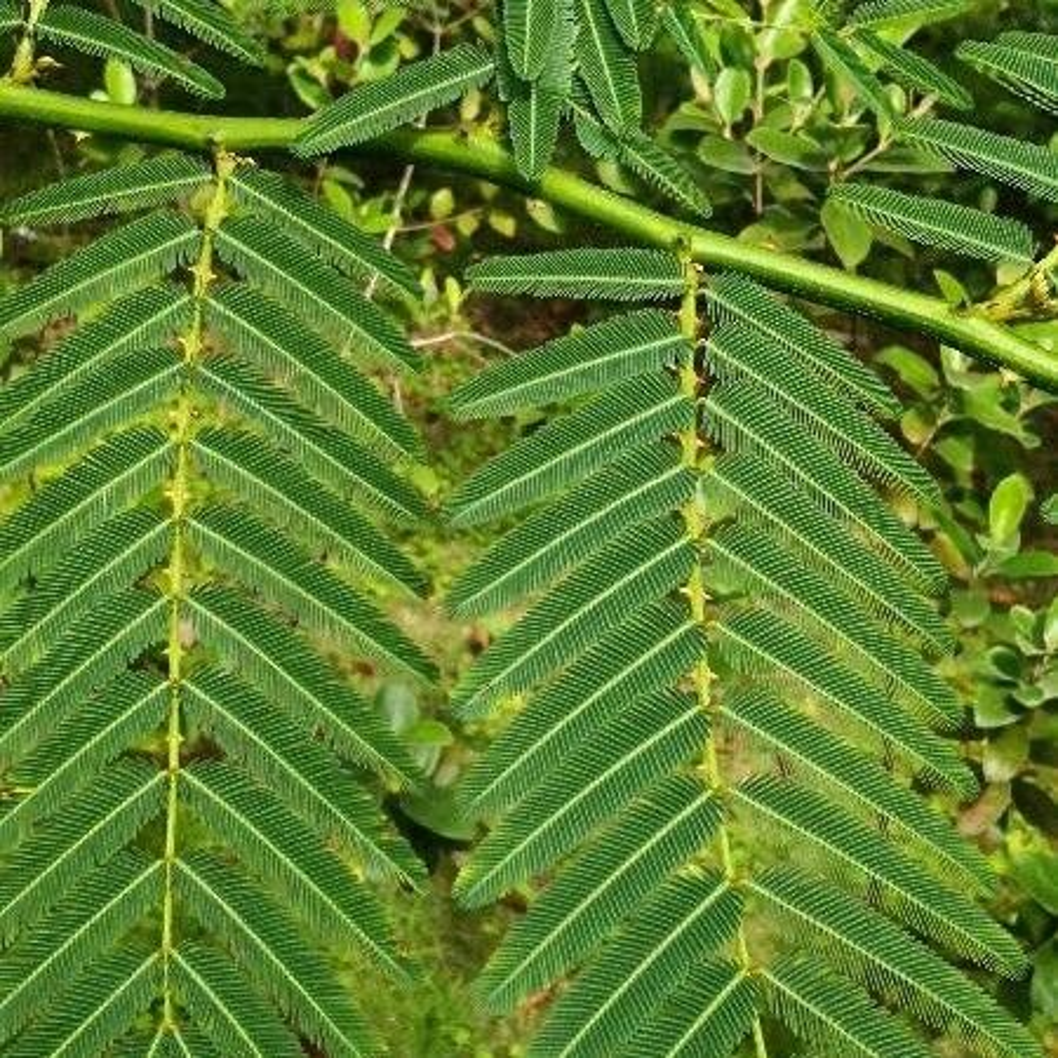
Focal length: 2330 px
1. Find the distance between the green leaflet near <885, 871> and the camera.
a. 19 cm
b. 41 cm
b
2. Tell me how far into the scene the point at <882, 584> sits, measured from the camera.
a. 75 cm
b. 25 cm
c. 43 cm
c
3. In this picture, how far from the camera is the point at <553, 793>?
a. 41 cm
b. 143 cm
c. 22 cm
d. 77 cm
a
4. Say how far the plant stem near <177, 563> is from the feathery leaf near <574, 447>.
a. 15 cm
b. 8 cm
c. 4 cm
d. 31 cm
b
5. What's the camera's distance to the plant stem near <177, 563>?
a. 20 cm
b. 90 cm
c. 42 cm
d. 190 cm
c
6. Estimate depth: the point at <78, 657>.
a. 42 cm
b. 91 cm
a
7. Tell me how far into the scene the feathery leaf near <574, 447> sits, measured from the camera.
a. 44 cm
b. 24 cm
a
8. Between the green leaflet near <885, 871> and the point at <78, 657>, how far is it?
a. 15 cm
b. 28 cm
a
